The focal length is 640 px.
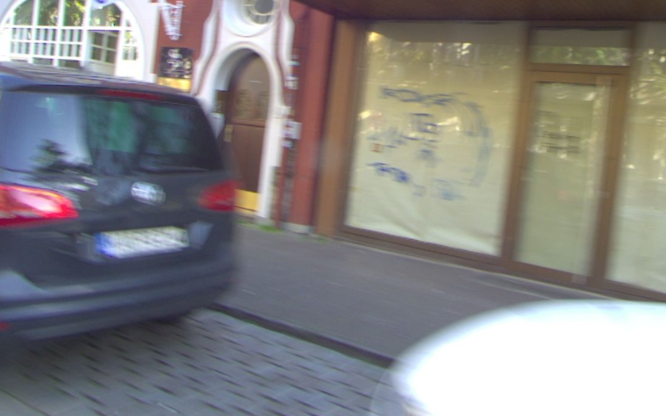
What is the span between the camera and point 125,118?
376 cm

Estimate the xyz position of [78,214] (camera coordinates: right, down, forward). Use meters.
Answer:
(-1.28, 0.03, 3.43)

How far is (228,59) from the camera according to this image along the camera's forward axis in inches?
379

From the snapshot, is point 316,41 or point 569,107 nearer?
point 569,107

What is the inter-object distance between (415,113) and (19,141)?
5.15 metres

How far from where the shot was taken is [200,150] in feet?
13.3

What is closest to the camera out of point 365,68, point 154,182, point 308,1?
point 154,182

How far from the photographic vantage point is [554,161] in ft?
22.1

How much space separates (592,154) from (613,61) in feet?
3.14

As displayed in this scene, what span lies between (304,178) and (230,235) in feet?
14.1

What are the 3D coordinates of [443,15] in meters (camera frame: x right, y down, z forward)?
(1.30, -2.19, 7.35)

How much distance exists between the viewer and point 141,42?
422 inches

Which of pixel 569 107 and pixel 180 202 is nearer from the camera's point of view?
pixel 180 202

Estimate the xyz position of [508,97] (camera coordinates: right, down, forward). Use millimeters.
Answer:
(1988, -1205, 7021)

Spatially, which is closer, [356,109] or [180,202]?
[180,202]

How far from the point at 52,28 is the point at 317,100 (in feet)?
28.6

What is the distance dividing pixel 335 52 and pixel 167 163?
5.05 metres

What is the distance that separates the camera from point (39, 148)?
339cm

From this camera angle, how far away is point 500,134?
7055mm

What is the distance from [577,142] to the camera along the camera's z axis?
6.59 m

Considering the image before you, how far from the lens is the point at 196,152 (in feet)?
13.3

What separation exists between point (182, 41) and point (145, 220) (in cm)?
702

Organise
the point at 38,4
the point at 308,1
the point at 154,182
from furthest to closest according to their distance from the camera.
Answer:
the point at 38,4 > the point at 308,1 > the point at 154,182
